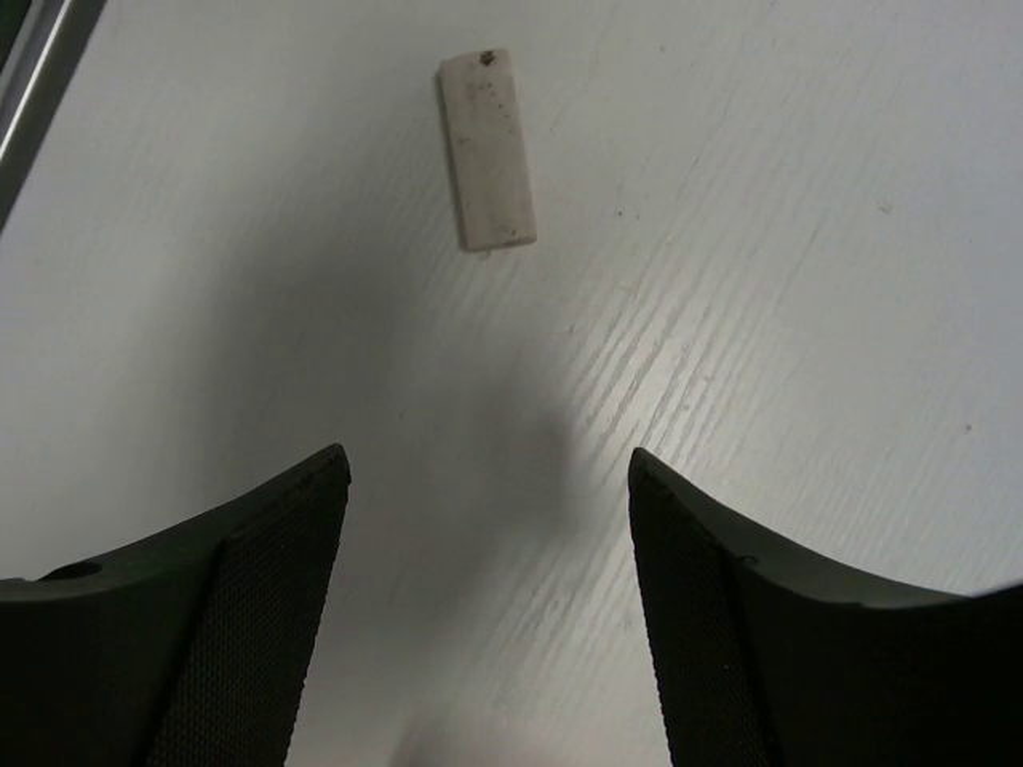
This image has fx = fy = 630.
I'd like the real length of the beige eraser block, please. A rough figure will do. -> 0.06 m
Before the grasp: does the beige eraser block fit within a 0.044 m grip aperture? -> Yes
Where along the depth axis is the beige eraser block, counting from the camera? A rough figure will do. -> 0.18 m
